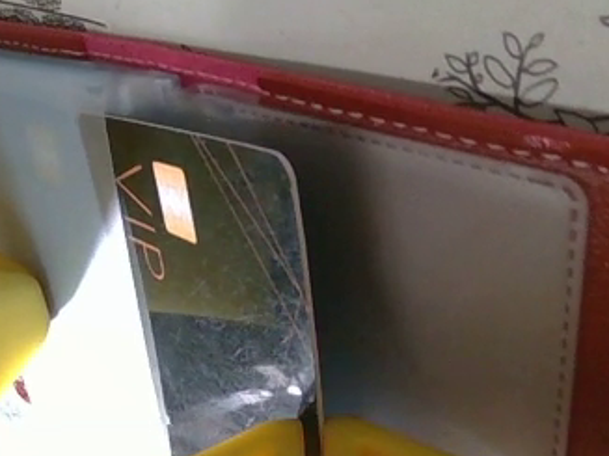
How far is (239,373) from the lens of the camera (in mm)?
120

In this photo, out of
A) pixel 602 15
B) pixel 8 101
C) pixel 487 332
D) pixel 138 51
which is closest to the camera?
pixel 602 15

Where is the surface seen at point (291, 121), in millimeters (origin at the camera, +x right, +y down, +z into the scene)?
(-2, -14, 96)

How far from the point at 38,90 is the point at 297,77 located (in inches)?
2.26

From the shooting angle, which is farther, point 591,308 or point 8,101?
point 8,101

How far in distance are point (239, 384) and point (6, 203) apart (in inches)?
2.73

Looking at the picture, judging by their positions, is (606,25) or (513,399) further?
(513,399)

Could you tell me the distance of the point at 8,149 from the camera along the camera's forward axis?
0.144m

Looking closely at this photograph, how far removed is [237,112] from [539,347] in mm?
50

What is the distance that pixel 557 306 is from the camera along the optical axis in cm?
8.1

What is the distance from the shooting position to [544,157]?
75 millimetres

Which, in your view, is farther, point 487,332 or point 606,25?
point 487,332

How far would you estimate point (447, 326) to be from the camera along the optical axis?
0.305 feet

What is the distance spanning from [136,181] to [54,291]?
0.053 m

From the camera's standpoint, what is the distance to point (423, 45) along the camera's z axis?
0.082m

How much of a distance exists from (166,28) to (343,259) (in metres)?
0.044

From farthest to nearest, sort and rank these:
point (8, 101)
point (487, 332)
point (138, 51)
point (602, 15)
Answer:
1. point (8, 101)
2. point (138, 51)
3. point (487, 332)
4. point (602, 15)

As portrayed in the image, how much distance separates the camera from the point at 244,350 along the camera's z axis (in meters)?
0.116

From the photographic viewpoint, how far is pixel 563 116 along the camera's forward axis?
0.075 m

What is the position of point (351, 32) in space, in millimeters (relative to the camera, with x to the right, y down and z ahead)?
(6, -24, 87)

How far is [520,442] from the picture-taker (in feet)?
0.307

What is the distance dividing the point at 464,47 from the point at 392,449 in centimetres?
4.5

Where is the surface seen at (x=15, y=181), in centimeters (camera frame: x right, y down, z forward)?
(-5.9, -1.0, 14.7)
